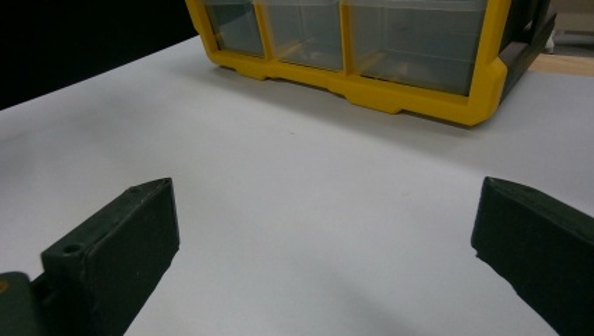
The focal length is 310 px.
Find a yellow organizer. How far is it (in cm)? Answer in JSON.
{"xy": [429, 58], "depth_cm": 24.4}
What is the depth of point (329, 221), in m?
0.196
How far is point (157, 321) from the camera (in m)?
0.163
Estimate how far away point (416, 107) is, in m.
0.257
